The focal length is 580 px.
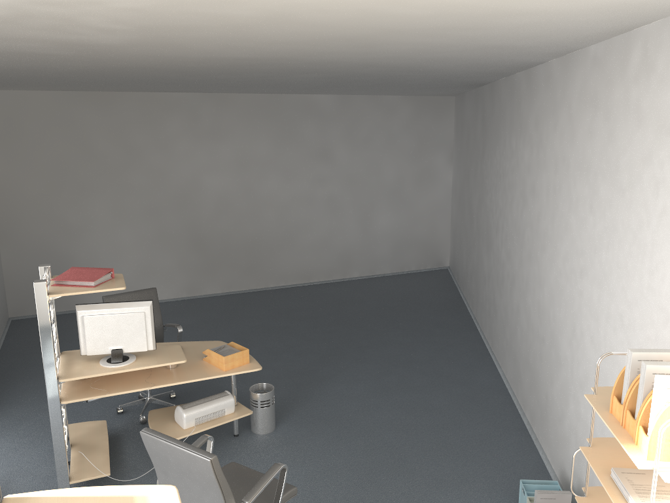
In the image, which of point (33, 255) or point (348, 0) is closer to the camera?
point (348, 0)

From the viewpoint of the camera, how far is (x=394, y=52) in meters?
3.82

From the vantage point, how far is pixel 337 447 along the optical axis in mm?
4661

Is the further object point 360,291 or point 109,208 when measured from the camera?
point 360,291

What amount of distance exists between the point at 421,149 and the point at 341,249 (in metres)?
2.18

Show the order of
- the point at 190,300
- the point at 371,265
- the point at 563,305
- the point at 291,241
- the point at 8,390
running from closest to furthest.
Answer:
the point at 563,305
the point at 8,390
the point at 190,300
the point at 291,241
the point at 371,265

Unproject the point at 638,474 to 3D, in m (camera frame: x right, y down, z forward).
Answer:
(1.19, 0.88, 2.29)

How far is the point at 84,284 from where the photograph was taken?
3.92 metres

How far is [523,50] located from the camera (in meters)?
3.78

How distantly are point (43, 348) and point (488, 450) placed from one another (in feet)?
11.0

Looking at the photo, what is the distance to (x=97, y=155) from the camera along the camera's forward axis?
7864mm

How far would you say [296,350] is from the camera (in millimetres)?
6683

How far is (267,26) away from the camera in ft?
9.21

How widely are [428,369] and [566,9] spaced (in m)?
4.31

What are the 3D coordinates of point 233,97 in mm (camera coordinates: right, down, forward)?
(-1466, -2225, 8416)

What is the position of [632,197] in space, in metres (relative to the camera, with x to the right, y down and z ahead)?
(1.54, -0.28, 3.00)

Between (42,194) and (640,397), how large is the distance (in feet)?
24.9

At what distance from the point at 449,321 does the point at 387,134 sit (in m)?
3.44

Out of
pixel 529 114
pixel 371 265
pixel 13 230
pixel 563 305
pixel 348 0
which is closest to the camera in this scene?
pixel 348 0

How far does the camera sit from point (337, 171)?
9.27 meters

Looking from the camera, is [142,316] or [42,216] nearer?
[142,316]

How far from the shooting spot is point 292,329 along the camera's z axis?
7352mm

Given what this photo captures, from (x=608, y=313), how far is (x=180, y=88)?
5.73 m
